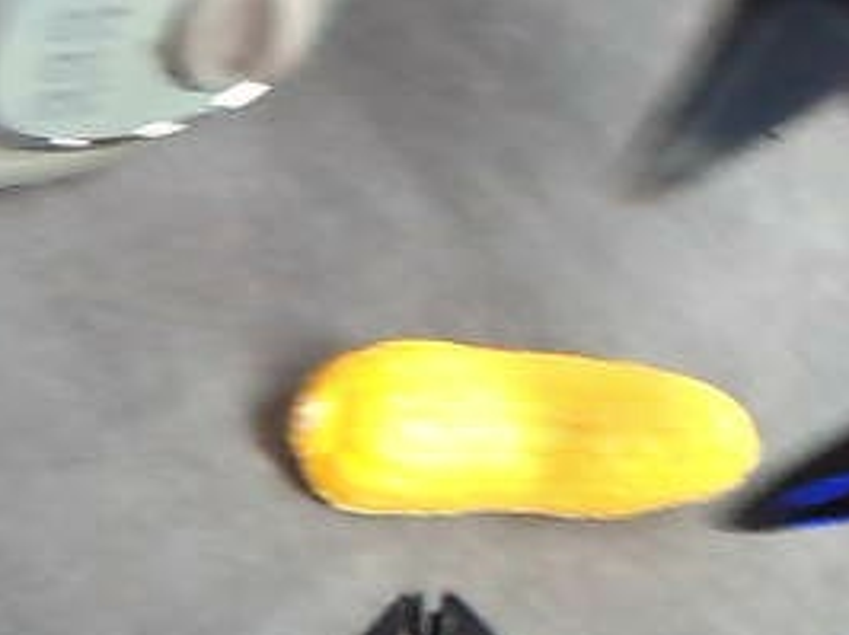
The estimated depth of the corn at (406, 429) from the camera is 35.0 cm.
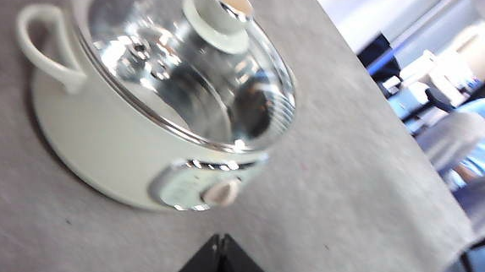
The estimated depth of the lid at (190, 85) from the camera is 48.4 cm.
